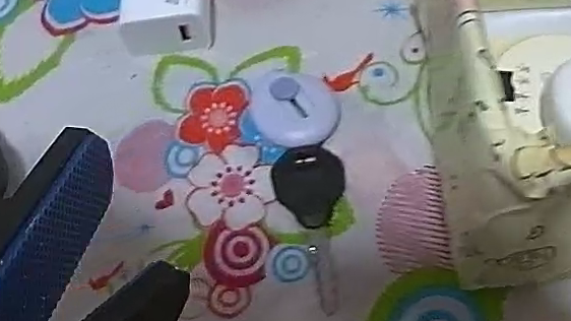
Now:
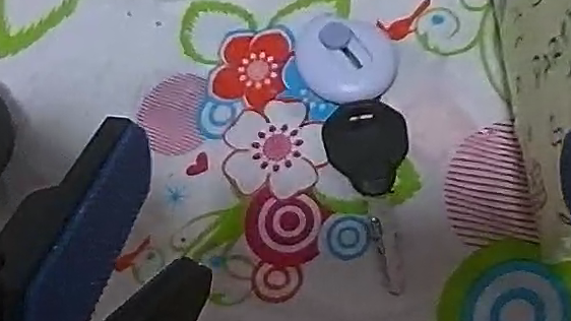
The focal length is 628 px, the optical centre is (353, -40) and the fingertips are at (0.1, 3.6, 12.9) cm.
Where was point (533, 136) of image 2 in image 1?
[446, 180]
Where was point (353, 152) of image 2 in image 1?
[298, 191]
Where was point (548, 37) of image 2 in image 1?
[448, 97]
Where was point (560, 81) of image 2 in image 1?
[454, 136]
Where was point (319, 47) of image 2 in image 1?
[270, 98]
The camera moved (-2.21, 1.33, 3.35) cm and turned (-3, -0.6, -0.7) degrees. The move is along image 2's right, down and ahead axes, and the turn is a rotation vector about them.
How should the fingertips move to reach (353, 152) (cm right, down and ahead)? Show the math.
Match in image 1: (298, 191)
Lens distortion: too large to triangulate
Estimated depth ~ 21.7 cm
Right of the camera ~ 0.0 cm
Down from the camera ~ 6.9 cm
Offset = (right, down, depth) - fingertips = (0.0, 6.9, 21.7) - (0.1, 3.6, 12.9) = (-0.1, 3.3, 8.8) cm
If I closed now, would that point be between the fingertips? no
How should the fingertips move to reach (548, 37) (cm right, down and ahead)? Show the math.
Match in image 1: (448, 97)
Lens distortion: small
With the camera's turn undone = (448, 97) rotated by (3, 0.6, 0.7) degrees = (452, 64)
Shift in x = 452 - 548 = -96 px
Pixels from centre = 452 - 353 = 99 px
Depth = (focal length * move right - pixels from centre * move ahead) / shift = (628 * (-2.21) - 99 * 3.35) / (-96) = (-1387.88 - 331.65) / (-96) = -1719.53 / (-96) = 17.9 cm
Right of the camera ~ 5.8 cm
Down from the camera ~ 2.3 cm
Offset = (right, down, depth) - fingertips = (5.8, 2.3, 17.9) - (0.1, 3.6, 12.9) = (5.7, -1.3, 5.0) cm
If I closed now, would that point be between the fingertips? no
